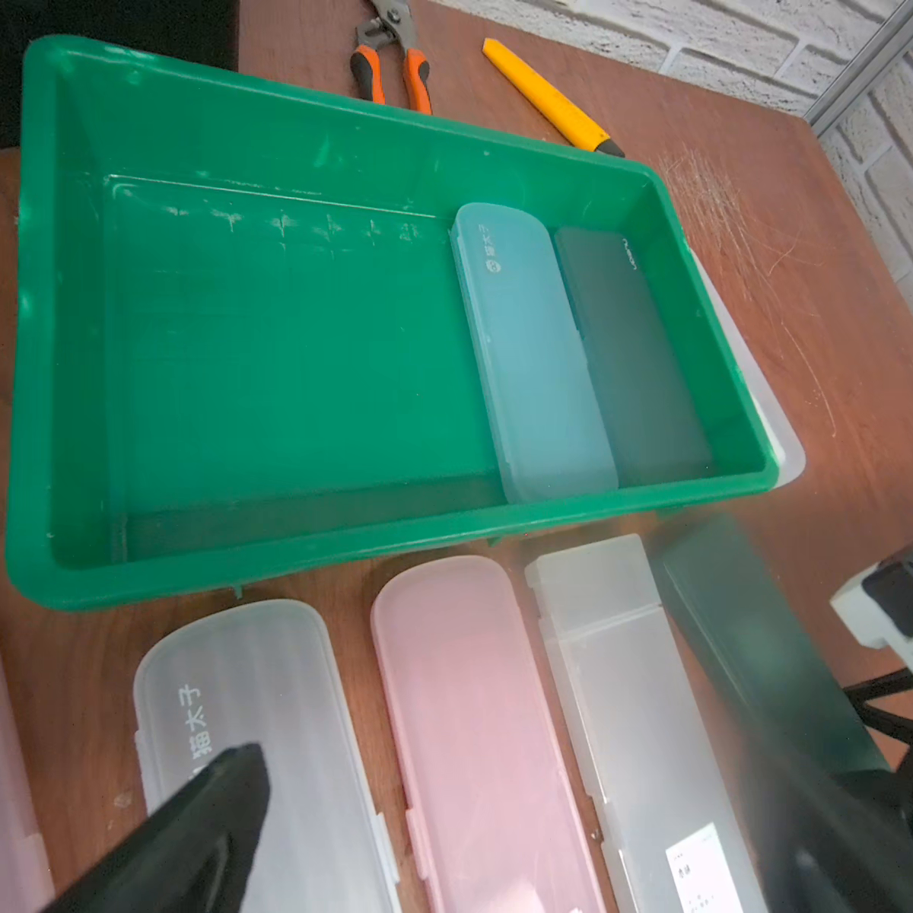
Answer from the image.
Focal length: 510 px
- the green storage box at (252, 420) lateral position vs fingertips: Left by 5 inches.
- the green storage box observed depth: 10 inches.
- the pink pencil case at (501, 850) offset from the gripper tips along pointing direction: 3 inches.
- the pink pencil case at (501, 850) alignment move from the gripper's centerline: Left by 0 inches, down by 6 inches.
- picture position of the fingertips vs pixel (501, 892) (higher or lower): Higher.
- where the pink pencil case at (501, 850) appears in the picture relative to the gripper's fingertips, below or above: Below.
